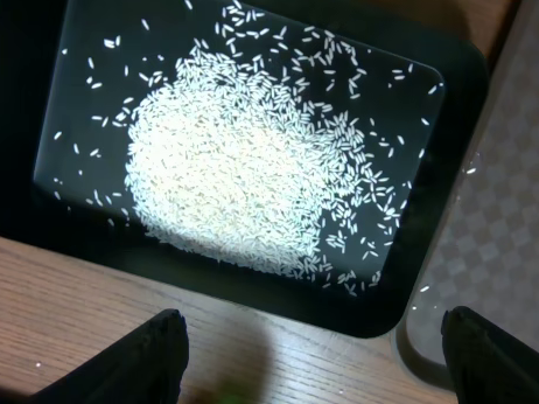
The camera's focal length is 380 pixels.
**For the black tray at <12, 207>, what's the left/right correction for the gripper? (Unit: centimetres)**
left 19.2 cm

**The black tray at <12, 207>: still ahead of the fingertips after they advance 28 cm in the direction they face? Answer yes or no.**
no

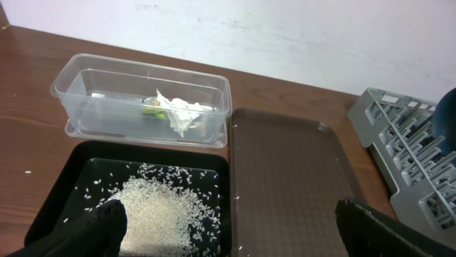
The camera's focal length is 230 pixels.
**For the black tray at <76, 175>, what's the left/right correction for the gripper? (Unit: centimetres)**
left 26.2 cm

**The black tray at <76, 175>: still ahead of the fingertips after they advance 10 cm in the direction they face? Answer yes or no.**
yes

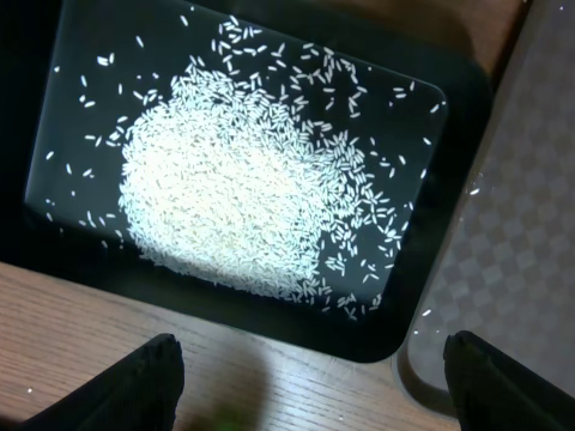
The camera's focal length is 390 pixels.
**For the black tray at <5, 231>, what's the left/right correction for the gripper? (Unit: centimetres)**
left 19.0 cm

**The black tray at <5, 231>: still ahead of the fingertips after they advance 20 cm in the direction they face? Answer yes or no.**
no

